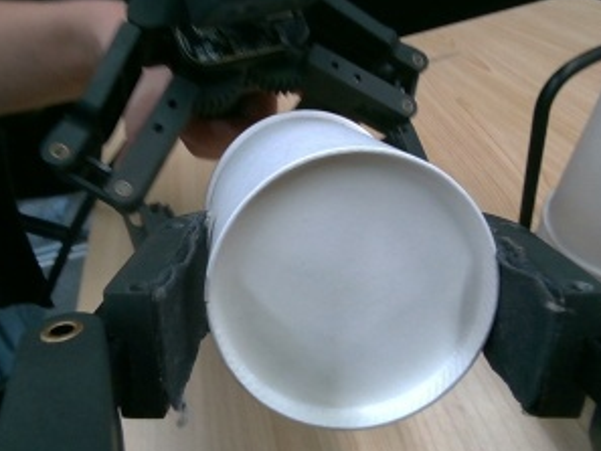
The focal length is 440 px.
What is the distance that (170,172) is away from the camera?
398 millimetres

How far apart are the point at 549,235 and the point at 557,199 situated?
1.7 centimetres

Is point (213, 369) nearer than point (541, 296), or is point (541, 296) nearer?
point (541, 296)

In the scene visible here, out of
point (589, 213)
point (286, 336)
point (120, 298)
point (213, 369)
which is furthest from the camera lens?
point (213, 369)

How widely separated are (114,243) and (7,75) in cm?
13.8

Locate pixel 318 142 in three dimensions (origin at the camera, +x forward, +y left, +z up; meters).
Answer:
(0.086, -0.004, 0.016)

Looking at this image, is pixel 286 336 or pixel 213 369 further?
pixel 213 369

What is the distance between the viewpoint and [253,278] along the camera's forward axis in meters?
0.09

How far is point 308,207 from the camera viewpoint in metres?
0.08

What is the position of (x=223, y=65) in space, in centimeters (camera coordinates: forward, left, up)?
(15.3, 2.7, 5.6)

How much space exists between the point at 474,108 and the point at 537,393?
0.36 m

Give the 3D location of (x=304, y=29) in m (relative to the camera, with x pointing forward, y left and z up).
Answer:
(0.160, -0.001, 0.072)

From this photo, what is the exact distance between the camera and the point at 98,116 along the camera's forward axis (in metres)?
0.15

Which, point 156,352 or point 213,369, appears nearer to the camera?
point 156,352

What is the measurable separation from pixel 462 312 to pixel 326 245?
3.1 centimetres

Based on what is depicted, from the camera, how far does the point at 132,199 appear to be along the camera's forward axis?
14.8 centimetres

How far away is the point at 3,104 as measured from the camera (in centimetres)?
26.9

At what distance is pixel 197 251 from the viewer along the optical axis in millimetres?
86

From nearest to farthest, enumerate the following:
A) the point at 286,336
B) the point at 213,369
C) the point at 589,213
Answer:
the point at 286,336, the point at 589,213, the point at 213,369

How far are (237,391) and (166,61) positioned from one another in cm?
17.0

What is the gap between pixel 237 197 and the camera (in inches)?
3.31

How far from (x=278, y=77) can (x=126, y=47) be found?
0.06m

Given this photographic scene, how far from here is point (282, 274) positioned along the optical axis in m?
0.09
